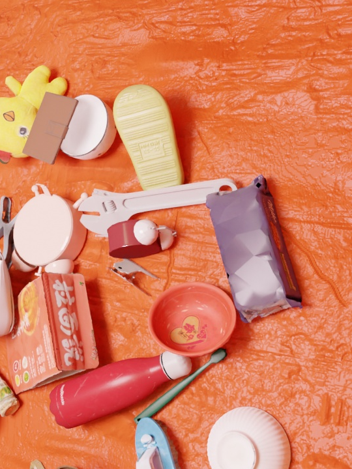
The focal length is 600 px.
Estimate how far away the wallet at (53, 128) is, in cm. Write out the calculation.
Edges: (62, 95), (38, 159)
Real size across the line of sight ≈ 12.1 cm
Size in pixels = √((62 - 38)² + (159 - 95)²) = 68 px
Depth = focal length × real size / size in pixels = 600 × 12.1 / 68 = 106.8 cm
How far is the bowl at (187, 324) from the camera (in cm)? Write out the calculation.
Edges: (148, 319), (236, 319)
Real size across the line of sight ≈ 13.1 cm
Size in pixels = 236 - 148 = 88 px
Depth = focal length × real size / size in pixels = 600 × 13.1 / 88 = 89.3 cm
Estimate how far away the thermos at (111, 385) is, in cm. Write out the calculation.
Edges: (50, 411), (189, 359)
Real size across the line of sight ≈ 23.1 cm
Size in pixels = √((189 - 50)² + (411 - 359)²) = 148 px
Depth = focal length × real size / size in pixels = 600 × 23.1 / 148 = 93.6 cm
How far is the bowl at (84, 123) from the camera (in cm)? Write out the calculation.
Edges: (97, 97), (78, 159)
Real size across the line of sight ≈ 11.5 cm
Size in pixels = √((97 - 78)² + (159 - 97)²) = 65 px
Depth = focal length × real size / size in pixels = 600 × 11.5 / 65 = 106.2 cm
